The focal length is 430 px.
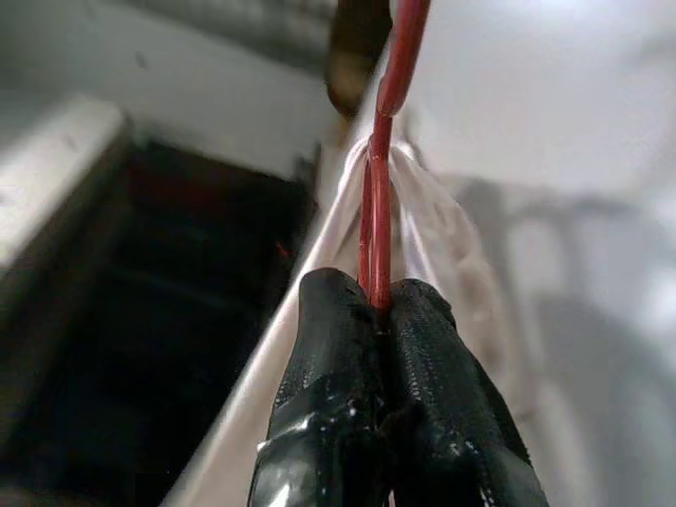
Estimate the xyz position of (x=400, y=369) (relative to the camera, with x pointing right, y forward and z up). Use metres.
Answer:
(0.010, 0.068, -0.019)

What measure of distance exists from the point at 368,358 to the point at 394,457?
0.014 m

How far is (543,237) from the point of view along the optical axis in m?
0.185

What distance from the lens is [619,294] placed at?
14.2 centimetres

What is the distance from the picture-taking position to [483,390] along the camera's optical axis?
0.064 metres

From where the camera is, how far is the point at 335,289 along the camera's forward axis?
0.278 ft

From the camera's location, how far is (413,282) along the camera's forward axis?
92 millimetres

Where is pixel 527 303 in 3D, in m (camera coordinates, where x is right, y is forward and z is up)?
(0.081, 0.182, -0.023)

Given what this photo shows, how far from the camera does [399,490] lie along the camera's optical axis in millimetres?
63

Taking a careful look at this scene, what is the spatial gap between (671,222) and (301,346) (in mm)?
126

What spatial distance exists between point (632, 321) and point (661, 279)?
16 millimetres

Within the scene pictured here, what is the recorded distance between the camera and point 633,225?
144 millimetres

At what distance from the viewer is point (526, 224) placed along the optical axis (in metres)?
0.198

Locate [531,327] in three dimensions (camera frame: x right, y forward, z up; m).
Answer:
(0.080, 0.176, -0.033)

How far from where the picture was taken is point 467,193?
26.9 cm

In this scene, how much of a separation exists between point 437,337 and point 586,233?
123mm
